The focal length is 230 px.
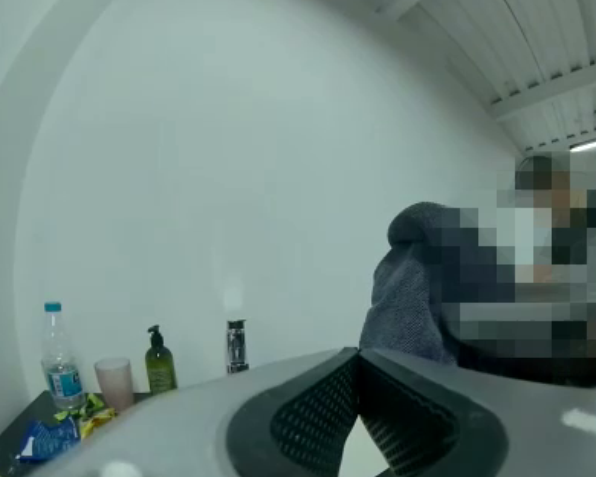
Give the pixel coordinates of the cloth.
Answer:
(414,288)

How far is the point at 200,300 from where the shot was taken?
55.7cm

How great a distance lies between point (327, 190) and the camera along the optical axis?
75.3cm

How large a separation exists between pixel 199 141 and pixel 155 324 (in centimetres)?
46.9

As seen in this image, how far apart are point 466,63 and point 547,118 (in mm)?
1579

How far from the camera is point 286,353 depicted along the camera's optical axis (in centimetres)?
62.0

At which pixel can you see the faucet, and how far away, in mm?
(236, 346), 498 mm

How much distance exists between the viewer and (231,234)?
2.009 feet

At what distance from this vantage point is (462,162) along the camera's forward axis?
4.005 ft

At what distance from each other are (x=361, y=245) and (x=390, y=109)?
0.708 meters

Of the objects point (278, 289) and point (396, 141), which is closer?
point (278, 289)

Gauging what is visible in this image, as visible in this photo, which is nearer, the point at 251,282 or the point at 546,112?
the point at 251,282

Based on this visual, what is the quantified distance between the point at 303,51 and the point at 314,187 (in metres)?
0.592

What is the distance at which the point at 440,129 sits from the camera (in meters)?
1.152

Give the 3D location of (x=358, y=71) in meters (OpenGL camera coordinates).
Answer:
(0.244, 0.780, -0.903)

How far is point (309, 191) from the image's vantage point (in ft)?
2.374

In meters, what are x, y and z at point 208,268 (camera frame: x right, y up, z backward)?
(-0.224, -0.073, -0.577)

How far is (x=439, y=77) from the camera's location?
1.289 meters

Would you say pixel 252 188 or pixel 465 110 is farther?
pixel 465 110
